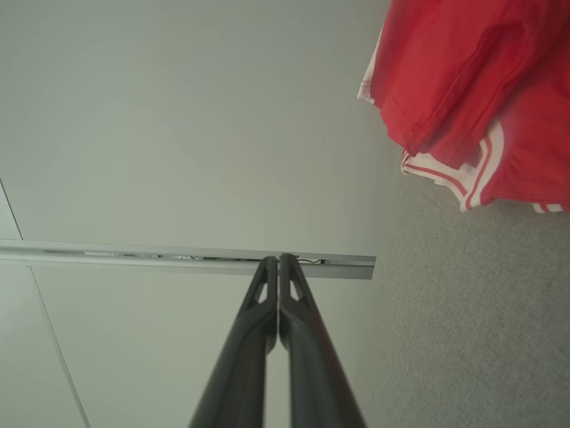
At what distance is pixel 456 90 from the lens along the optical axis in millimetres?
203

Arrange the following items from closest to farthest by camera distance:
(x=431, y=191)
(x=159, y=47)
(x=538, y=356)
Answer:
(x=538, y=356)
(x=431, y=191)
(x=159, y=47)

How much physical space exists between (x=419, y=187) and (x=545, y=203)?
0.171 m

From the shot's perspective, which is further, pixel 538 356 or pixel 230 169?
pixel 230 169

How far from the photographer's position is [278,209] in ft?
1.912

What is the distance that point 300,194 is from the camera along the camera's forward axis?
57.3 cm

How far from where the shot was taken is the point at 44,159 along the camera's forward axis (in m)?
0.535

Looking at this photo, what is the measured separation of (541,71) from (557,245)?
102 millimetres

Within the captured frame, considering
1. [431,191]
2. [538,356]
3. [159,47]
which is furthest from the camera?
[159,47]

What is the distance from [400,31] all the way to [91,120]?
50.4 cm

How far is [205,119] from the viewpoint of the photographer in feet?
1.715

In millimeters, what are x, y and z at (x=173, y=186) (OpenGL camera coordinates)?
(-213, 52, -560)

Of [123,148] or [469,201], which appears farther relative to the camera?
[123,148]

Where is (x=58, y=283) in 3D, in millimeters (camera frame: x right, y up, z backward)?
(-520, -159, -640)

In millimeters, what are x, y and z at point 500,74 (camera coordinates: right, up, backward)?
(130, 84, -184)

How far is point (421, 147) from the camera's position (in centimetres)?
23.4

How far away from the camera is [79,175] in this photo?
546 millimetres

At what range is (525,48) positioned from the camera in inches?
6.48

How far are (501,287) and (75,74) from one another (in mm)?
637

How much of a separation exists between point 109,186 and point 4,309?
0.448 meters

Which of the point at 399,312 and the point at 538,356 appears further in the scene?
the point at 399,312

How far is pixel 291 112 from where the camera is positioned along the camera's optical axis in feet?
1.714

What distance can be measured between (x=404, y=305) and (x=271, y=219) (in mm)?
327
